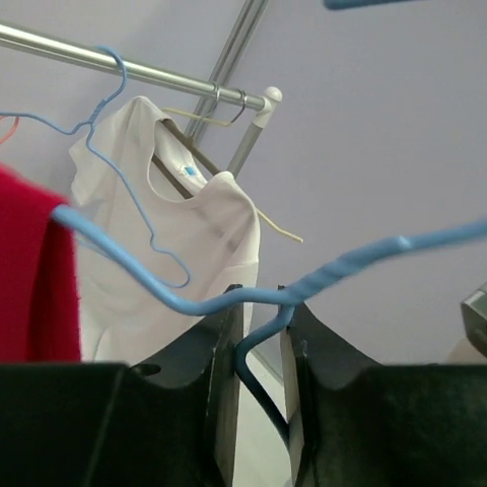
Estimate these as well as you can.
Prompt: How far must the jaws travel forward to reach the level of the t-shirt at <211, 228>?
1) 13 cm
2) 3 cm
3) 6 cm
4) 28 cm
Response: 4

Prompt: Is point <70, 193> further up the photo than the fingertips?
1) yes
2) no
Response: 1

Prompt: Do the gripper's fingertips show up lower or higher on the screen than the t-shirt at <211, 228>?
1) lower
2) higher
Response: 1

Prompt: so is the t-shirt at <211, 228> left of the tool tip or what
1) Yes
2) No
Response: 1

